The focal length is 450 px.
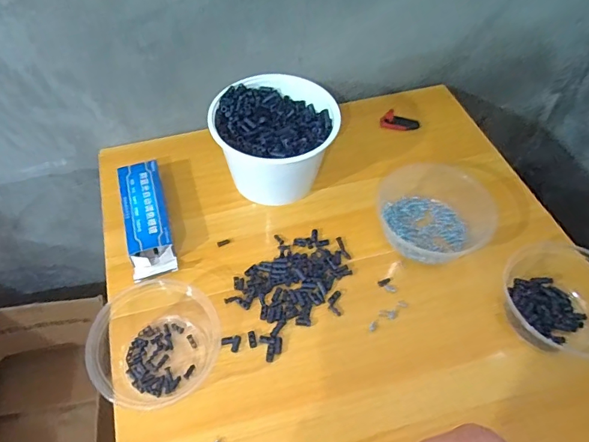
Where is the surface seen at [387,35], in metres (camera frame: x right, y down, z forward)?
(0.139, -0.280, 0.697)

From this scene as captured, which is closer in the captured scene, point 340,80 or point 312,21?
point 312,21

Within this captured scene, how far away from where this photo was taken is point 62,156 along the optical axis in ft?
2.247

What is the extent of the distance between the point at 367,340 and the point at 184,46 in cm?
45.2

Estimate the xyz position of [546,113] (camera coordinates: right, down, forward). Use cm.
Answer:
(50.5, -21.7, 96.2)

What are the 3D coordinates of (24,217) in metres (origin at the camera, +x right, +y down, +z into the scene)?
(-0.471, -0.006, 0.755)

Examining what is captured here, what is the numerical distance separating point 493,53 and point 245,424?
0.699 meters

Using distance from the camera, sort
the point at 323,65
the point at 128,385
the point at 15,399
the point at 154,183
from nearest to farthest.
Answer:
the point at 128,385, the point at 154,183, the point at 323,65, the point at 15,399

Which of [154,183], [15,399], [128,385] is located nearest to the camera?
[128,385]

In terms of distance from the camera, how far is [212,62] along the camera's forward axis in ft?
2.125

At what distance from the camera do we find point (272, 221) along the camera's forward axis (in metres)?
0.617

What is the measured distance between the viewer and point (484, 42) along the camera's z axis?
0.765 meters

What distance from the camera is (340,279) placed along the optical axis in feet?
1.853

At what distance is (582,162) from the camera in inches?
36.39

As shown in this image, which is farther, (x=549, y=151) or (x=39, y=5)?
(x=549, y=151)

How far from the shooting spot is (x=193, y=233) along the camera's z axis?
607 mm

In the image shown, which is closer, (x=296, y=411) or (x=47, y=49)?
(x=296, y=411)

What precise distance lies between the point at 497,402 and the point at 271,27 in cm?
54.0

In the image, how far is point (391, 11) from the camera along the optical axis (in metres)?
0.667

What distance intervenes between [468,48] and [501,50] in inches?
2.81

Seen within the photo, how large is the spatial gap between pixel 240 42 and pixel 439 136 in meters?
0.332

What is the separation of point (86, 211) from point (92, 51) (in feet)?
0.996

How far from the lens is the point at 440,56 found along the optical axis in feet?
2.503
